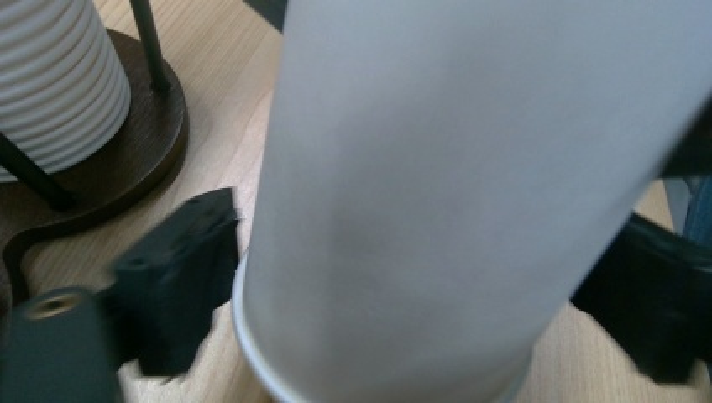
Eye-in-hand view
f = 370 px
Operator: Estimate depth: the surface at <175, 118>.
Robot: The surface at <175, 118> is at a depth of 160 millimetres.
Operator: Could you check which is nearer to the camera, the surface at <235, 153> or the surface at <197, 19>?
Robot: From the camera's viewpoint, the closer of the surface at <235, 153> and the surface at <197, 19> is the surface at <235, 153>.
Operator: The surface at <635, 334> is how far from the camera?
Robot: The surface at <635, 334> lies at roughly 63 millimetres from the camera.
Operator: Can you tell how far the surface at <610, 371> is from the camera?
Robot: The surface at <610, 371> appears at a camera distance of 156 millimetres.
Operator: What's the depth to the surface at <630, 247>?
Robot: Seen from the camera, the surface at <630, 247> lies at a depth of 63 millimetres.
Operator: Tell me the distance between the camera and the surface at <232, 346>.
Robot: From where the picture was taken, the surface at <232, 346> is about 131 millimetres away.
